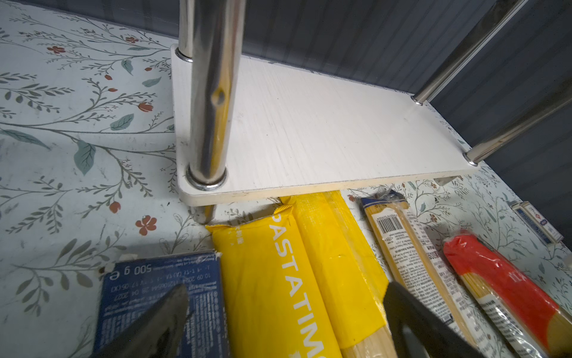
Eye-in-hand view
Operator: Determine if the end effector, advanced 5 centimeters along its pointing direction, would still be short of the narrow blue box located at <140, 280>.
Robot: Nope
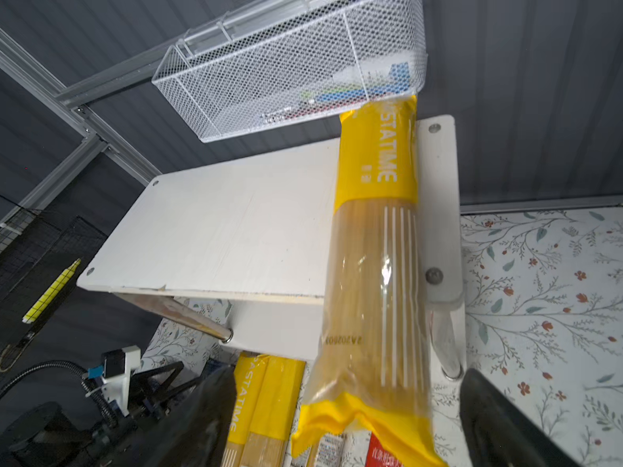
Operator: Determine if the end effector, advanced 1 centimeter along its pointing direction, would still be short of the yellow spaghetti bag located at <367, 387>.
Robot: Yep
